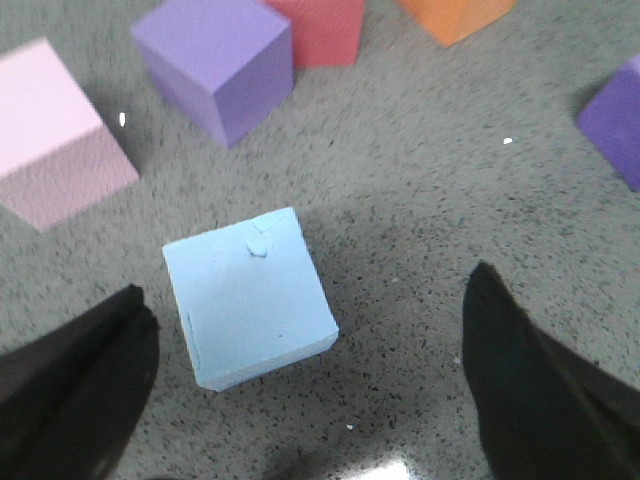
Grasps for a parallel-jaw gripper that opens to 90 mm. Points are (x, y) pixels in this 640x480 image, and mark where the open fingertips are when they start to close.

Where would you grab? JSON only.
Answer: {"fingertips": [[168, 333], [334, 275]]}

